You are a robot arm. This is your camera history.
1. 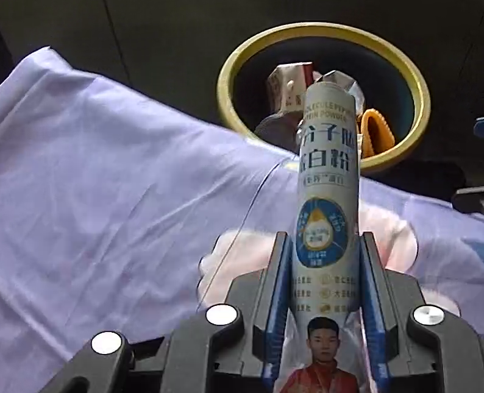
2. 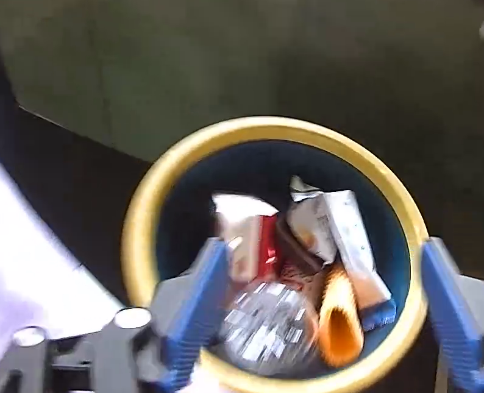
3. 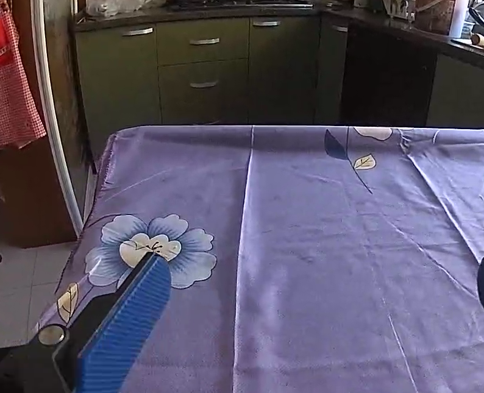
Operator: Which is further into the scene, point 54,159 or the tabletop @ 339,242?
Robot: point 54,159
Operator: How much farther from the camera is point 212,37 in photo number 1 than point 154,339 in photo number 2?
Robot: 67.8 centimetres
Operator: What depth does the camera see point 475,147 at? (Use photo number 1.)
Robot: ~92.0 centimetres
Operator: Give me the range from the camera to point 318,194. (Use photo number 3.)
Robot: ~46.1 centimetres
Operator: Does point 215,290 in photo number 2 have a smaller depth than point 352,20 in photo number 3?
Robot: yep
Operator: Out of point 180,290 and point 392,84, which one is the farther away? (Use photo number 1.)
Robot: point 392,84
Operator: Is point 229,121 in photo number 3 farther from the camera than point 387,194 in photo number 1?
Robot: yep
